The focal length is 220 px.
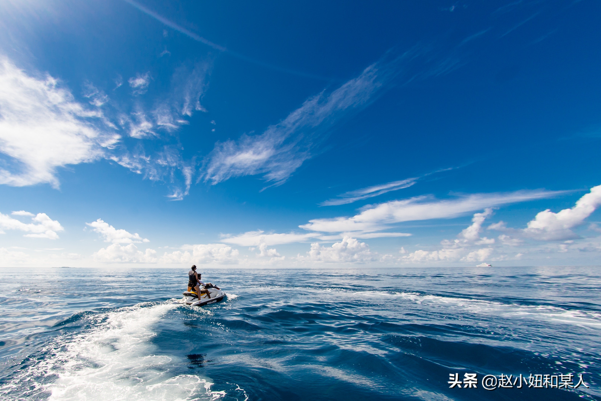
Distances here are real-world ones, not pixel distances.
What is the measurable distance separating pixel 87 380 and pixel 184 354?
10.9 feet

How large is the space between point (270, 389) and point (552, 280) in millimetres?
66550

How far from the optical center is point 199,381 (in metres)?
7.54

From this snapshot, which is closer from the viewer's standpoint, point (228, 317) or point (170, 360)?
point (170, 360)

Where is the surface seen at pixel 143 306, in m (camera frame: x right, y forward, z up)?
(-14.42, 19.95, -9.69)

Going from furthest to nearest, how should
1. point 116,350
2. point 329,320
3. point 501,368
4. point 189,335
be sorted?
point 329,320 → point 189,335 → point 116,350 → point 501,368

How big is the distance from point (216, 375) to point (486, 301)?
27.1 metres

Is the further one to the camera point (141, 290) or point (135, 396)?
point (141, 290)

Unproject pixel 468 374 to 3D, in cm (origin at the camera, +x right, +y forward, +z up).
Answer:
(647, 839, -672)

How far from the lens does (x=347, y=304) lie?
22.1m

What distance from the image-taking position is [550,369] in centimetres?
869

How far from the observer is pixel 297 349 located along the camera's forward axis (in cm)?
1077

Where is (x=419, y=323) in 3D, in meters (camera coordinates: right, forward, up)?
(8.01, 14.68, -8.30)

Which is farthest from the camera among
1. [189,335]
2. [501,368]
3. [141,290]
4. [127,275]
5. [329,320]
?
[127,275]

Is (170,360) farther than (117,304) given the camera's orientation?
No

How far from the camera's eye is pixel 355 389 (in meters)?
7.36

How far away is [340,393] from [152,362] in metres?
7.84

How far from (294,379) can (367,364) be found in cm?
331

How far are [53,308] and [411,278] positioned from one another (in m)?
63.6

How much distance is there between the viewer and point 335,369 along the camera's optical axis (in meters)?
8.66

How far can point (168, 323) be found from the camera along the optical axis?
14.9 meters

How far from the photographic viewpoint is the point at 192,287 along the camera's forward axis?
20.4m

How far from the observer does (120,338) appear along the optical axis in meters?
12.2
